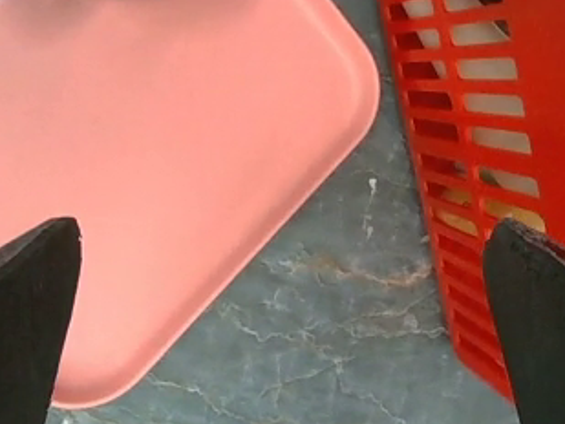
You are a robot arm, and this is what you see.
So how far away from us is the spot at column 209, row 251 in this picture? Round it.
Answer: approx. 0.34m
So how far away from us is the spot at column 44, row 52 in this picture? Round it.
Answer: approx. 0.30m
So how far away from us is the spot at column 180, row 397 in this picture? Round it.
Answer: approx. 0.35m
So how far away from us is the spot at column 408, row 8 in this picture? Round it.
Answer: approx. 0.32m
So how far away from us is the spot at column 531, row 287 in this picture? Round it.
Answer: approx. 0.12m
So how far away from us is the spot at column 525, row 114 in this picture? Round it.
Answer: approx. 0.27m
